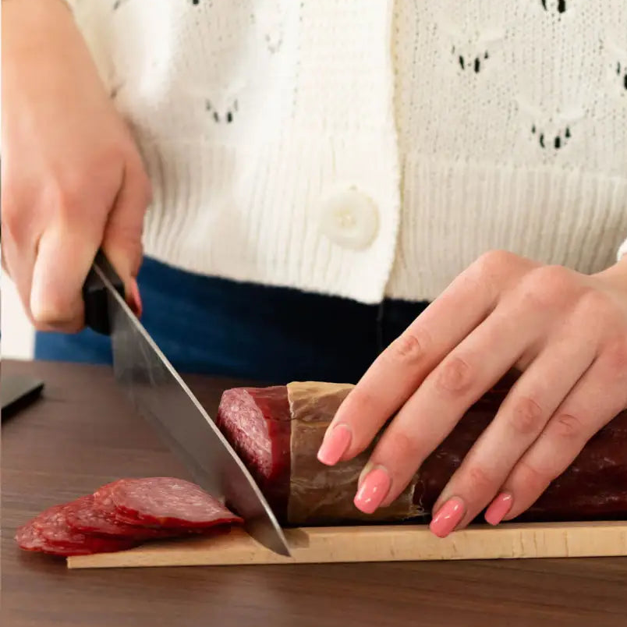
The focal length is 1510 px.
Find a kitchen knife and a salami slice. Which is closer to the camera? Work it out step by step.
Kitchen knife: at (174, 406), depth ~ 70.1 cm
Salami slice: at (168, 503), depth ~ 63.2 cm
Compare the depths: 63.2 < 70.1
Closer: salami slice
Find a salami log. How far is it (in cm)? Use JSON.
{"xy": [593, 486], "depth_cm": 65.6}
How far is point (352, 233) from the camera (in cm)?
79.6
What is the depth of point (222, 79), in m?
0.82
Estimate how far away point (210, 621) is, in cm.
57.3
